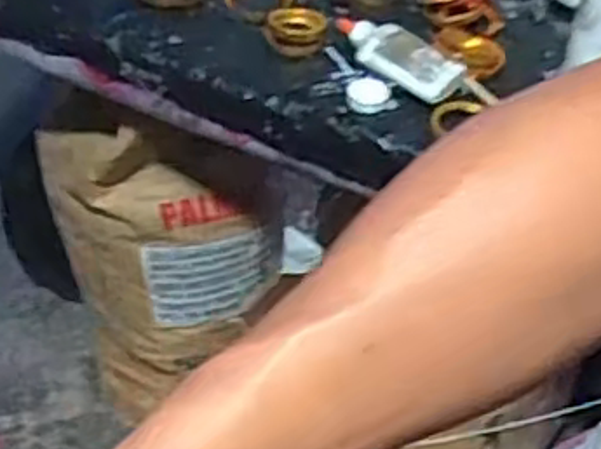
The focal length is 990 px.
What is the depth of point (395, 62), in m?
0.986
